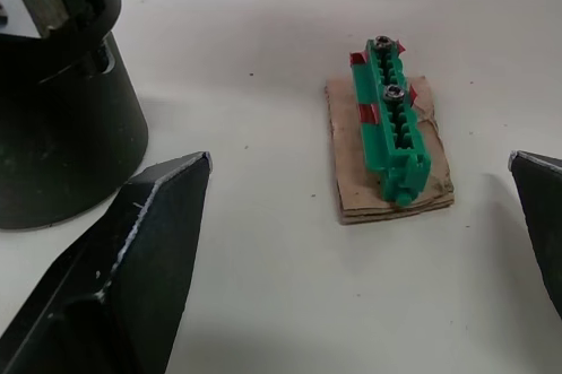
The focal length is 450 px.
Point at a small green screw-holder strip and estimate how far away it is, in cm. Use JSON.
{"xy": [396, 154], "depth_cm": 9.5}
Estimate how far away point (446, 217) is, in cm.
10.2
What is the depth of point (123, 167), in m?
0.109
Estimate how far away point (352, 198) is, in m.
0.103
